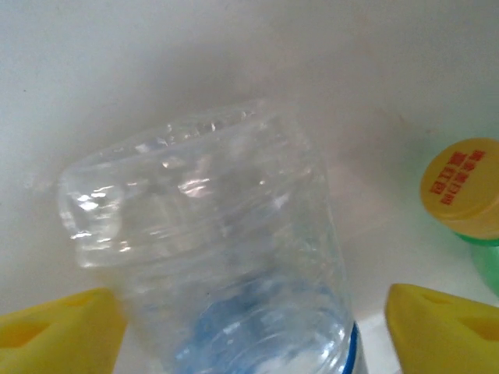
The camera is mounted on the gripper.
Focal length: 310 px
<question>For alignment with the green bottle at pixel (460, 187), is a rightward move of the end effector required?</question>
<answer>yep</answer>
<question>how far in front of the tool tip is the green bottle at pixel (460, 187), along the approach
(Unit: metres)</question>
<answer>0.015 m</answer>
